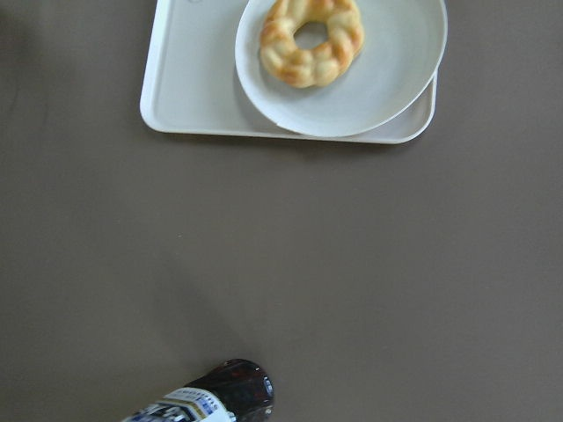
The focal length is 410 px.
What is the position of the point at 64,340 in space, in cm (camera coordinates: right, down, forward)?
(-24.1, 14.5, 44.8)

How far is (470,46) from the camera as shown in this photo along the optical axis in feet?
1.240

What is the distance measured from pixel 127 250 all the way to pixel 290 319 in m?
0.196

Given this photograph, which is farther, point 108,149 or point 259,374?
point 108,149

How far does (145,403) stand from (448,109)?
0.413m

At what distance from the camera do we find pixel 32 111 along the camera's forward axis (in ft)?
1.664

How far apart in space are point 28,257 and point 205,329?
24.1 cm

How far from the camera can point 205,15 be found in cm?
45.9

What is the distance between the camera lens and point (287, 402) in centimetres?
37.6

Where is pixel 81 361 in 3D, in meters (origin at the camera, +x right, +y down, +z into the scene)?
(-0.218, 0.165, 0.439)

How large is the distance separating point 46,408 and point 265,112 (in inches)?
15.64

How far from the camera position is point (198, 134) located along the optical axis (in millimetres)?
441

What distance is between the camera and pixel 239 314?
1.313 ft

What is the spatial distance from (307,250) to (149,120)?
227 millimetres

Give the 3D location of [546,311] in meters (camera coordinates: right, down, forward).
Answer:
(0.216, 0.084, 0.332)

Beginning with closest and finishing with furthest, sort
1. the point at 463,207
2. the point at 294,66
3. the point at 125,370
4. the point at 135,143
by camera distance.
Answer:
1. the point at 463,207
2. the point at 294,66
3. the point at 125,370
4. the point at 135,143

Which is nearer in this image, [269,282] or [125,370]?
[269,282]

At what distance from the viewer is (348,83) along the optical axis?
0.399m

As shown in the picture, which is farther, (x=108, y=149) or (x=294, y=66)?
(x=108, y=149)

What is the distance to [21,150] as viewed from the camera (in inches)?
19.81

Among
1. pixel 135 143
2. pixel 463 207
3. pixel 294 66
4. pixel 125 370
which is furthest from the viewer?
pixel 135 143

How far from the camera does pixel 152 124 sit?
1.464 feet

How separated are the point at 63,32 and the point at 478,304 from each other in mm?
564
